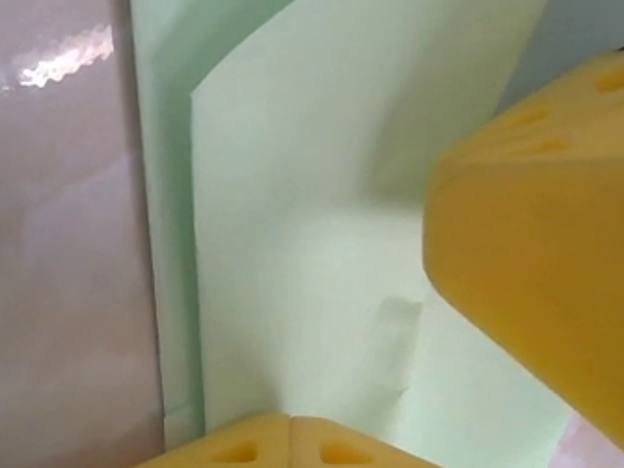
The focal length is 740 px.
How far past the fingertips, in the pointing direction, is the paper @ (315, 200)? around 1.4 centimeters
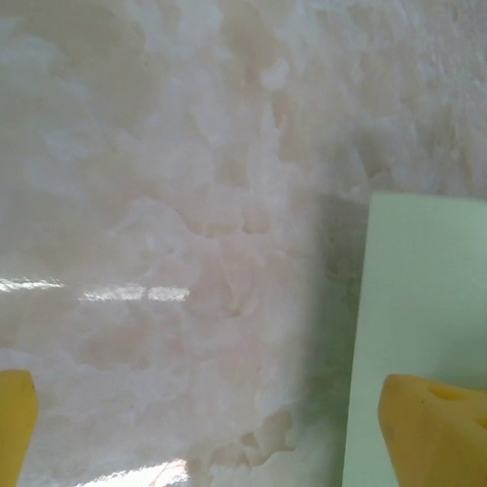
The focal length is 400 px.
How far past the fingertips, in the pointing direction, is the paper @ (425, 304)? around 9.6 centimeters
